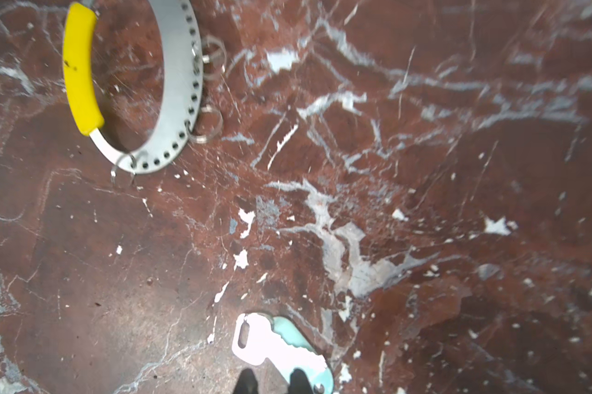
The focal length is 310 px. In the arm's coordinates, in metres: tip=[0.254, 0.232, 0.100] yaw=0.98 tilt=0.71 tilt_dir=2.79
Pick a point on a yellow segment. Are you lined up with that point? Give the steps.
Yellow segment: at (81, 16)
Going straight down, the gripper lands at: (294, 334)
Error right in the image ≈ -0.141 m
Error up in the image ≈ 0.197 m
Image right, in the arm's axes = (cos(yaw), sin(yaw)) = (cos(0.98), sin(0.98)) = (0.557, 0.830)
Image up, in the arm's axes = (-sin(yaw), cos(yaw)) = (-0.830, 0.557)
Move = error right × image right + error up × image up = -0.141 × (0.557, 0.830) + 0.197 × (-0.830, 0.557) = (-0.242, -0.007) m
Goal = tip + move = (0.254, 0.232) + (-0.242, -0.007) = (0.012, 0.225) m
Length of the move = √((-0.242)² + (-0.007)²) = 0.242 m
Lined up (within 0.02 m)? 0.242 ≥ 0.02, so no
